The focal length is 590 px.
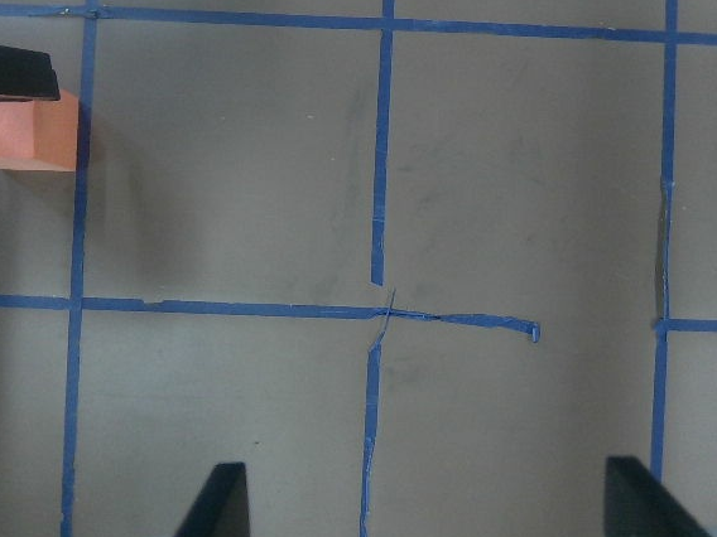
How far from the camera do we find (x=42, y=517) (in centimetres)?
48.8

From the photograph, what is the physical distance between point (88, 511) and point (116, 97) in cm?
34.0

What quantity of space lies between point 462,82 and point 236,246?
0.230 metres

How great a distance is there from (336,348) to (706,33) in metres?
0.405

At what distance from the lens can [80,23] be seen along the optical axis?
0.485m

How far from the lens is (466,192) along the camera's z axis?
1.575 ft

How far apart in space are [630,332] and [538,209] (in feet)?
0.417

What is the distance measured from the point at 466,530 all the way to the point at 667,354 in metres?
0.221

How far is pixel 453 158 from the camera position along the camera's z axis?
1.575 ft

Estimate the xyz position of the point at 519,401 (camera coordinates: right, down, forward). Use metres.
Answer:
(0.133, 0.110, 0.481)

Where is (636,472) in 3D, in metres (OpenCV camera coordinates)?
(0.064, 0.047, 0.132)

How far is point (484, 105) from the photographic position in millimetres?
479

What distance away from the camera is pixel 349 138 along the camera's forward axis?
0.481 meters

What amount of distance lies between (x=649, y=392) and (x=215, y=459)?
1.189 feet

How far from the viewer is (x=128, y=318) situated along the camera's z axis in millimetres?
485

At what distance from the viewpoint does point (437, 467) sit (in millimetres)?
482

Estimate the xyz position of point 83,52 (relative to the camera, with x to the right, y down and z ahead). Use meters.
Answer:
(-0.225, -0.177, 0.485)

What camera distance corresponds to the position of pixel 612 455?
18.89 inches
